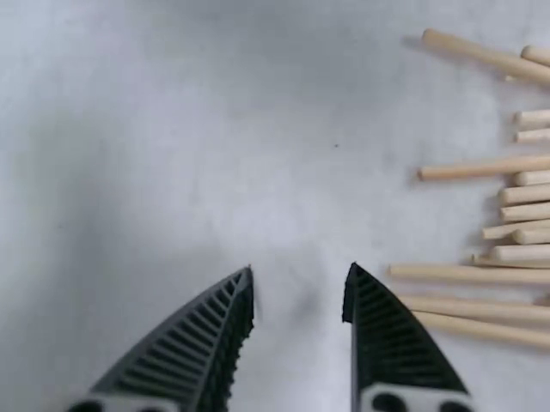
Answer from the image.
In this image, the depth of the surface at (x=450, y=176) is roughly 13.3 cm.
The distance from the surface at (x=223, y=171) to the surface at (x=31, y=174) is 7.0 cm.
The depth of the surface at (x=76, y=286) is 13.9 cm.
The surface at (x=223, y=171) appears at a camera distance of 13.9 cm.
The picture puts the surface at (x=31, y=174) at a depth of 14.2 cm.
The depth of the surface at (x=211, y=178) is 13.9 cm.
